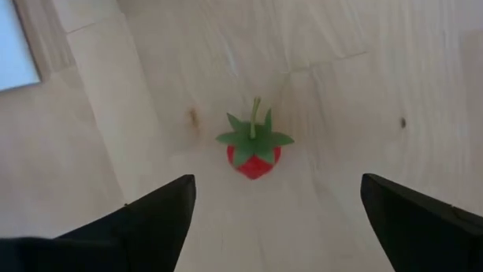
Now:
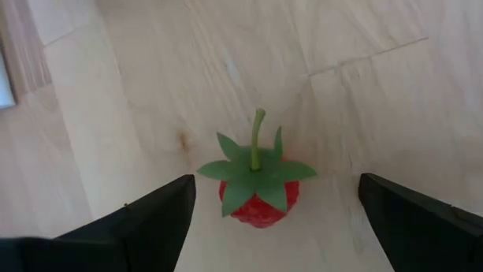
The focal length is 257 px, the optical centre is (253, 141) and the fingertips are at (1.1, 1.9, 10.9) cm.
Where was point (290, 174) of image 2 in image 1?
[276, 142]
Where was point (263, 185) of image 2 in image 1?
[259, 149]
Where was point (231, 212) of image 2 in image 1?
[236, 167]
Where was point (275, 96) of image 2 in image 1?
[265, 87]
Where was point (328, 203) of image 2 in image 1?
[299, 160]
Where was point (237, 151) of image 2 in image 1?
[240, 126]
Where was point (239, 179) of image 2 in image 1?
[242, 145]
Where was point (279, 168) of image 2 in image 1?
[269, 137]
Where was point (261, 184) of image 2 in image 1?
[258, 148]
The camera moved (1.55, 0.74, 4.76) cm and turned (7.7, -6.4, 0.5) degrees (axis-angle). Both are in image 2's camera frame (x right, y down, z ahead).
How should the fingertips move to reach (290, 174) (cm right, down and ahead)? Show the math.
Match in image 1: (276, 142)
Lens distortion: small
With the camera's turn undone = (276, 142) rotated by (-7.7, 6.4, -0.5) degrees = (306, 177)
Disparity in x = 306 − 290 = 16 px
Pixels from centre = 306 − 253 = 53 px
Depth = (focal length × move right − pixels from centre × move ahead) ÷ disparity = (257 × 1.55 − 53 × 4.76) ÷ 16 = (398.35 − 252.28) ÷ 16 = 146.07 ÷ 16 = 9.1 cm
Right of the camera = (x − centre x) × depth ÷ focal length = (290 − 253) × 9.1 ÷ 257 = 1.3 cm
Down from the camera = (y − centre y) × depth ÷ focal length = (174 − 141) × 9.1 ÷ 257 = 1.2 cm
Offset = (right, down, depth) − fingertips = (1.3, 1.2, 9.1) − (1.1, 1.9, 10.9) = (0.2, -0.7, -1.8) cm
Would closing now pinch that exact spot? maybe
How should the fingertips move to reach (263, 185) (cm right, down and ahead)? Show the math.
Match in image 1: (259, 149)
Lens distortion: small
With the camera's turn undone = (259, 149) rotated by (-7.7, 6.4, -0.5) degrees = (288, 184)
Disparity in x = 288 − 263 = 25 px
Pixels from centre = 288 − 253 = 35 px
Depth = (focal length × move right − pixels from centre × move ahead) ÷ disparity = (257 × 1.55 − 35 × 4.76) ÷ 25 = (398.35 − 166.6) ÷ 25 = 231.75 ÷ 25 = 9.3 cm
Right of the camera = (x − centre x) × depth ÷ focal length = (263 − 253) × 9.3 ÷ 257 = 0.4 cm
Down from the camera = (y − centre y) × depth ÷ focal length = (185 − 141) × 9.3 ÷ 257 = 1.6 cm
Offset = (right, down, depth) − fingertips = (0.4, 1.6, 9.3) − (1.1, 1.9, 10.9) = (-0.7, -0.3, -1.6) cm
Would closing now pinch that exact spot? yes
